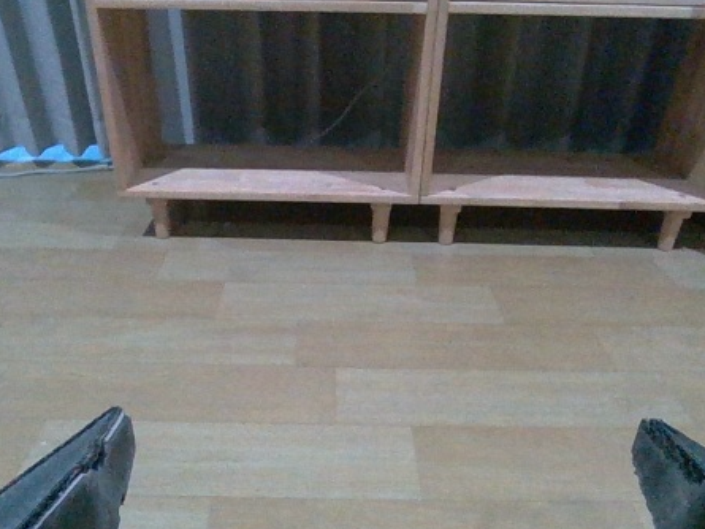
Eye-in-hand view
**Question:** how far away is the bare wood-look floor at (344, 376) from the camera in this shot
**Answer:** 924 millimetres.

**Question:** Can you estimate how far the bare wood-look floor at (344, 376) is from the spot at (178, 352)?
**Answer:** 260 millimetres.

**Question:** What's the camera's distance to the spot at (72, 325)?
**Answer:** 1002 millimetres.

